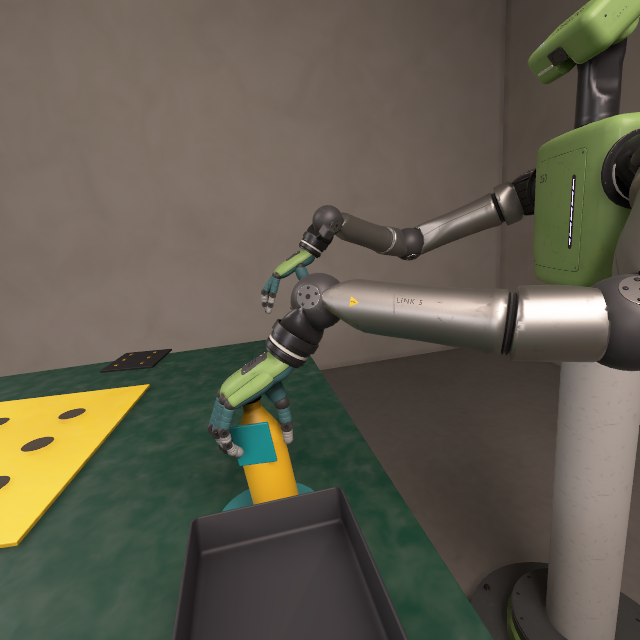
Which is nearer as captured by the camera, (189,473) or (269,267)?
(189,473)

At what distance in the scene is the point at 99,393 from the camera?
1.094 m

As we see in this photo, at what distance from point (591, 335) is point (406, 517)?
0.352 metres

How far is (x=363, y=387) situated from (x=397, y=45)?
2.634 meters

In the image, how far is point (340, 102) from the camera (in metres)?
2.920

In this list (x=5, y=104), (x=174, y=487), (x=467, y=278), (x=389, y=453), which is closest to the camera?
(x=174, y=487)

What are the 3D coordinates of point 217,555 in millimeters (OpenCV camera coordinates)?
(-105, 242, 391)

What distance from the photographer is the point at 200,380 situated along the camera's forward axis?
1.148 metres

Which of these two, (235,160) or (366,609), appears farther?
(235,160)

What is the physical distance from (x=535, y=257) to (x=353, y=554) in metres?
0.770

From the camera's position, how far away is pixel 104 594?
464 millimetres

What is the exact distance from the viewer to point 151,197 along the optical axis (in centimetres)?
277.6

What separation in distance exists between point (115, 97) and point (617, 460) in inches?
128.43

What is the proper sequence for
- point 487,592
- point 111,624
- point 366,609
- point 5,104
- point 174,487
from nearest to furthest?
point 366,609 < point 111,624 < point 174,487 < point 487,592 < point 5,104

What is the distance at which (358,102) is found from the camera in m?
2.949

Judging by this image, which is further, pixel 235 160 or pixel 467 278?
pixel 467 278

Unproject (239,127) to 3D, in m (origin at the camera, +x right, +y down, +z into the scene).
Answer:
(-0.593, -1.418, 2.806)

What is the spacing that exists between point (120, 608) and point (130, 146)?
9.646 feet

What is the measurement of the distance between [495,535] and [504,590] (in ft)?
0.922

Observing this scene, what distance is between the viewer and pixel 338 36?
2823mm

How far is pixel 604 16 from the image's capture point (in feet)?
2.006

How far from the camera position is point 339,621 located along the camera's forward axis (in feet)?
1.033

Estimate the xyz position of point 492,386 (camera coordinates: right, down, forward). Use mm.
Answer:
(1234, 476, 2726)
